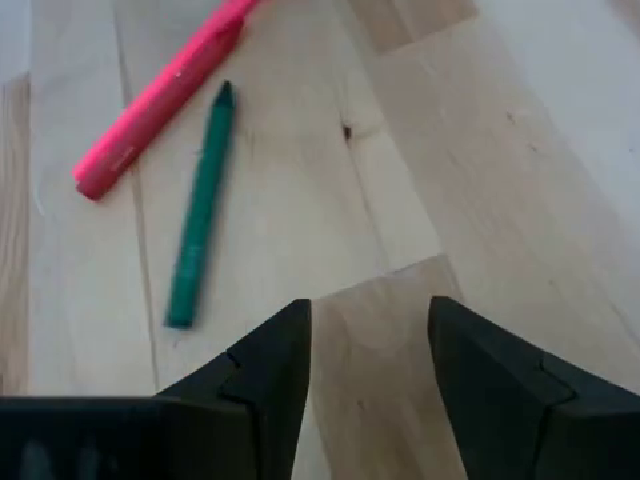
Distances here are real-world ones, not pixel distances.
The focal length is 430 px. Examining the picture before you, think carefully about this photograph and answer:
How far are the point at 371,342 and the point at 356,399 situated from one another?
15 millimetres

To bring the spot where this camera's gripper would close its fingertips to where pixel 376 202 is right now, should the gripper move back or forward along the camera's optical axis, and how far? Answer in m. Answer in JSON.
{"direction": "forward", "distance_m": 0.019}

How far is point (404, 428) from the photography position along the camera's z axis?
0.10m

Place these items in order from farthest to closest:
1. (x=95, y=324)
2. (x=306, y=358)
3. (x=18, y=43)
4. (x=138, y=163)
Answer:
(x=18, y=43) → (x=138, y=163) → (x=95, y=324) → (x=306, y=358)

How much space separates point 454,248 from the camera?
11.6cm

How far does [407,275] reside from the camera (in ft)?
0.38

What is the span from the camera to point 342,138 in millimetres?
139

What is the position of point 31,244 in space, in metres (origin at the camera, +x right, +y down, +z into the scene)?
(-0.104, 0.002, 0.158)

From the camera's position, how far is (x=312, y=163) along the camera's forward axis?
0.14m

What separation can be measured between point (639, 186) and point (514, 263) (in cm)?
3.8

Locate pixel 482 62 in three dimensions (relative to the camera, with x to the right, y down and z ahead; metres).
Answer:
(0.052, -0.057, 0.136)

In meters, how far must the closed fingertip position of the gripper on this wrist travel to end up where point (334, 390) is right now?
0.02

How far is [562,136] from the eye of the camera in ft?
0.39

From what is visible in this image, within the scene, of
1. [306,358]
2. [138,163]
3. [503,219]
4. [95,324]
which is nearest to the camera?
[306,358]

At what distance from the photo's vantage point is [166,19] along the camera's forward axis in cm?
18.7

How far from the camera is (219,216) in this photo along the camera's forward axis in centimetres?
14.1

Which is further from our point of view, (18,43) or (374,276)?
(18,43)

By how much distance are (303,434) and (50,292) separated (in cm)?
10.1

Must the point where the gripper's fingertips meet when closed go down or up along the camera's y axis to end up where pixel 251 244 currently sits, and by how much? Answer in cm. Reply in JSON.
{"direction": "up", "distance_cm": 1.9}

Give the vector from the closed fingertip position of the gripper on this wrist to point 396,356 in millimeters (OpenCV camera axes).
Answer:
(6, 10, 1)

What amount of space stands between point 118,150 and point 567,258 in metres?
0.15

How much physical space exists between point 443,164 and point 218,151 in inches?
2.94

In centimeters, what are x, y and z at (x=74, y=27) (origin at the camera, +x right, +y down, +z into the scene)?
(-11.4, -9.9, 20.3)

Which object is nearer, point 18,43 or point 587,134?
point 587,134

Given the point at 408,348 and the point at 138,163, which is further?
the point at 138,163

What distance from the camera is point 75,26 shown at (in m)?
0.20

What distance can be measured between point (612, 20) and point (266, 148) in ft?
0.38
